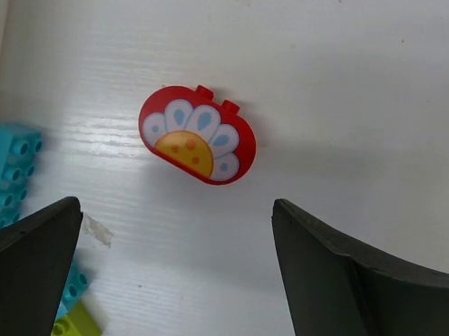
In the photo, the small cube at column 76, row 333 is found to the left of the gripper.
